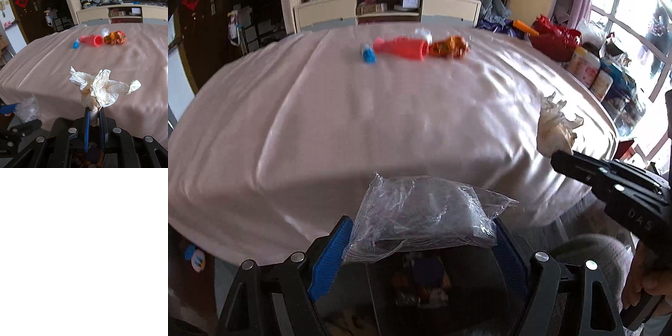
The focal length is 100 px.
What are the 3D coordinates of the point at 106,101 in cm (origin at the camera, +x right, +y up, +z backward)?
(2.5, -2.0, -11.4)

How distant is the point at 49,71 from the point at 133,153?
10.96 inches

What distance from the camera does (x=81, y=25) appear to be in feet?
4.46

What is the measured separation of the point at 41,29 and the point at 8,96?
2.36m

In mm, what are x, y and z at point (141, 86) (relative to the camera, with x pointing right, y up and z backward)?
(98, -4, -159)

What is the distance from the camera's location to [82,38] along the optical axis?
0.35 m

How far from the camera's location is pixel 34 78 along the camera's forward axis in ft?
0.92

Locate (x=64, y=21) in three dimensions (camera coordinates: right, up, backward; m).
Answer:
(-0.437, 1.303, -1.890)

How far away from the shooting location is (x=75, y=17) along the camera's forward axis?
4.583 feet

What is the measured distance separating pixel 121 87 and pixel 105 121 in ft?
0.16

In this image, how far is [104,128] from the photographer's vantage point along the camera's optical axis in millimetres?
76

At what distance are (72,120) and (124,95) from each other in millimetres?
202

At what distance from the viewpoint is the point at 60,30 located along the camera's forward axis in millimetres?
2068

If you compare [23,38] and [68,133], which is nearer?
[68,133]

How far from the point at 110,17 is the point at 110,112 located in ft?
5.16

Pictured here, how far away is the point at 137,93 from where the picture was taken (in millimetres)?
152

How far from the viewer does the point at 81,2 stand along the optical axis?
4.634ft

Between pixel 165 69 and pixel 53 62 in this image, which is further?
pixel 53 62

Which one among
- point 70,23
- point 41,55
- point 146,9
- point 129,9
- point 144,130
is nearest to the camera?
point 144,130

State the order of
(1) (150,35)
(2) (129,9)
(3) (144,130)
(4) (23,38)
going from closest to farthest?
(3) (144,130) → (1) (150,35) → (2) (129,9) → (4) (23,38)

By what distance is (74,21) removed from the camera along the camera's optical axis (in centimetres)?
146.5

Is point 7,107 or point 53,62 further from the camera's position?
point 53,62

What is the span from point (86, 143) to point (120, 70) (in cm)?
17.0
